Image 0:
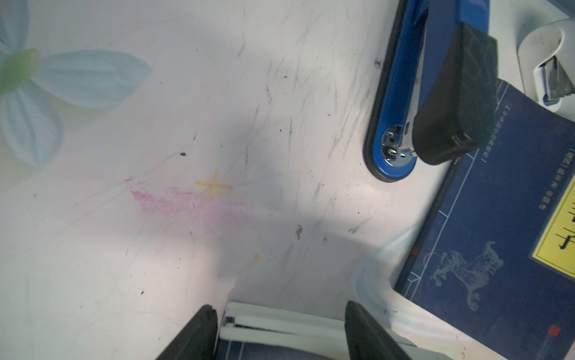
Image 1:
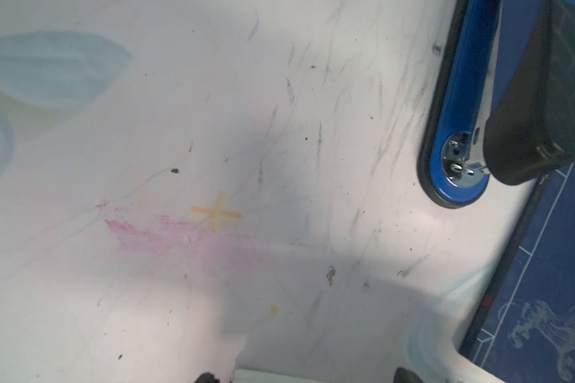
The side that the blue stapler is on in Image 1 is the right.
